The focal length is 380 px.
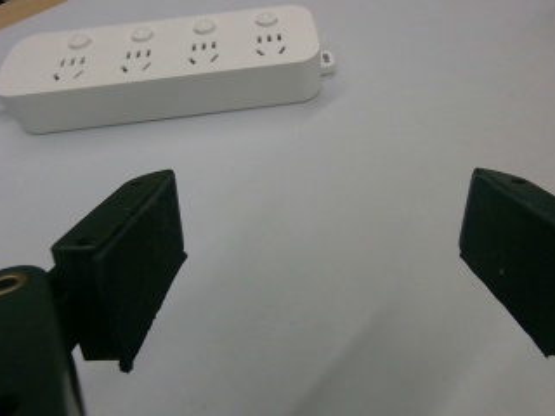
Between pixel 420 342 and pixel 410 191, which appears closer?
pixel 420 342

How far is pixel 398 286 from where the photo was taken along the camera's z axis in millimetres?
174

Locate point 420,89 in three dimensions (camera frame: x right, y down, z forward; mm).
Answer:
(97, -81, 250)

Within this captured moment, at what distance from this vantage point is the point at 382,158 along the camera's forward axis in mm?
219

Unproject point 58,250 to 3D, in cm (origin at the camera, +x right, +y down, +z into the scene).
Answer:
(-4.0, 0.8, 7.1)

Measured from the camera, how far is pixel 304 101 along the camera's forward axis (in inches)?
9.90

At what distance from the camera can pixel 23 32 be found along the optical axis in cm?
33.5

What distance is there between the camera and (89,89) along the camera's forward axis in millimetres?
230

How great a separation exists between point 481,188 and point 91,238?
0.298ft

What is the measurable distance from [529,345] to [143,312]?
0.156 meters

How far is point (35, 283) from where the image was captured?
7.0 centimetres

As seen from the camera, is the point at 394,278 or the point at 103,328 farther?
the point at 394,278

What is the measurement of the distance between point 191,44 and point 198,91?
0.035 metres

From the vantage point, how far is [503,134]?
8.65 inches

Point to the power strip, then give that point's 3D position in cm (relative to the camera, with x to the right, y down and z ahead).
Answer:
(160,66), at (-7.1, -8.7, 23.4)

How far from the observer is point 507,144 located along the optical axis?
0.705 feet

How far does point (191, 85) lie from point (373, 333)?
0.176 m

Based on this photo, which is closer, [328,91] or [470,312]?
[470,312]
